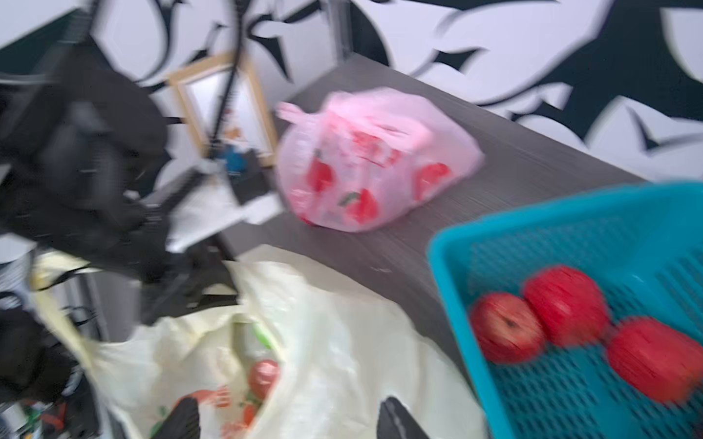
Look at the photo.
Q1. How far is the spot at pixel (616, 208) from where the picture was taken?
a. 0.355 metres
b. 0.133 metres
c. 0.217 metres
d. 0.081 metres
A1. a

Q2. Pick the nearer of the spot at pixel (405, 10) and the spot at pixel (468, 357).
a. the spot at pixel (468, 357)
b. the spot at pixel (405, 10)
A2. a

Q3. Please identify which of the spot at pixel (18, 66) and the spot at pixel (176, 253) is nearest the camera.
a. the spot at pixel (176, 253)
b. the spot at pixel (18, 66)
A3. a

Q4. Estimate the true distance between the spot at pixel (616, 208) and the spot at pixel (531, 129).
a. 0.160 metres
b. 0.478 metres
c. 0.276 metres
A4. c

